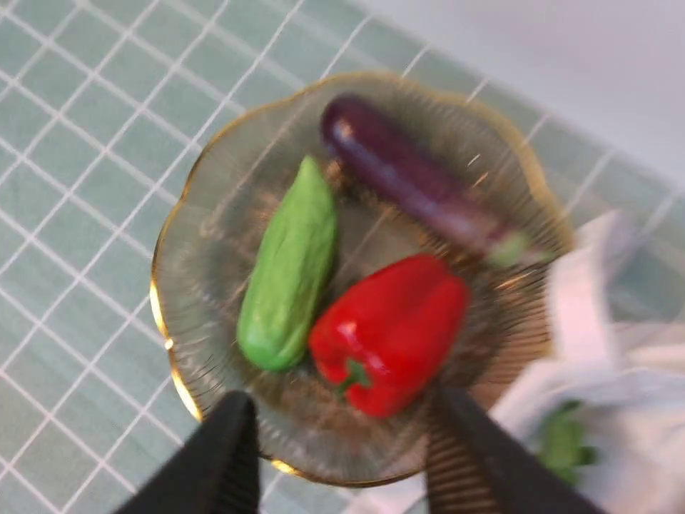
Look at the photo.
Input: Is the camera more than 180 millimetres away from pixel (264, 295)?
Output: yes
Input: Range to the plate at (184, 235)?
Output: 426 millimetres
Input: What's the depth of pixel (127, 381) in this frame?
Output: 417 millimetres
